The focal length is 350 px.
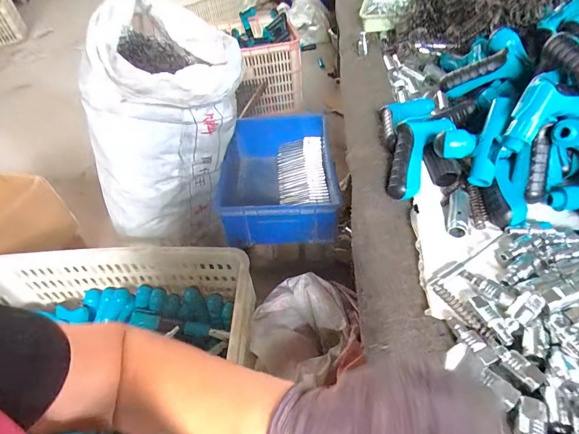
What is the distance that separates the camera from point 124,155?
86.1cm

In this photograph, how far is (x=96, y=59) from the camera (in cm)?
71.6

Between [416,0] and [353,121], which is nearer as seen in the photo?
[353,121]

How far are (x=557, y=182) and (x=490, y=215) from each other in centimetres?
11.0

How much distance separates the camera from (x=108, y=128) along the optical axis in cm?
82.9

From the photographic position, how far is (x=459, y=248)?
436 millimetres

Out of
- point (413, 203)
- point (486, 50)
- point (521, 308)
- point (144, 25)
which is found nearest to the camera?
point (521, 308)

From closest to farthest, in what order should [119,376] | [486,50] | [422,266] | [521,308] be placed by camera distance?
[119,376], [521,308], [422,266], [486,50]

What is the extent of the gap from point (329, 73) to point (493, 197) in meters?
1.737

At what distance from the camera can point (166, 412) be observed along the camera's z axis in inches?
10.72

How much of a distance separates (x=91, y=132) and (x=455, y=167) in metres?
0.827

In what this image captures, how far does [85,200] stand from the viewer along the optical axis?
1716mm

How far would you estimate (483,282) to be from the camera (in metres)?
0.382

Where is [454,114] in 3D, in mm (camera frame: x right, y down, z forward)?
(262, -162, 558)

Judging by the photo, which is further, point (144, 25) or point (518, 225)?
point (144, 25)

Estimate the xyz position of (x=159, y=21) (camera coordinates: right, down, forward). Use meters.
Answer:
(-0.322, -0.485, 0.875)

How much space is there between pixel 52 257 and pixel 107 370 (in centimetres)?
71.8

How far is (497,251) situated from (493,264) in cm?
2.1

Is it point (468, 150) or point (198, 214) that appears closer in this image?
point (468, 150)

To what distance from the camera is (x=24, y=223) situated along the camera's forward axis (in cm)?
116.6

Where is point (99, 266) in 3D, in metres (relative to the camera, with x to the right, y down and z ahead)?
(-0.467, 0.122, 0.870)

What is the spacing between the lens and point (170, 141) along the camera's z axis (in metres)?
0.842

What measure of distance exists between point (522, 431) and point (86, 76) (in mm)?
935
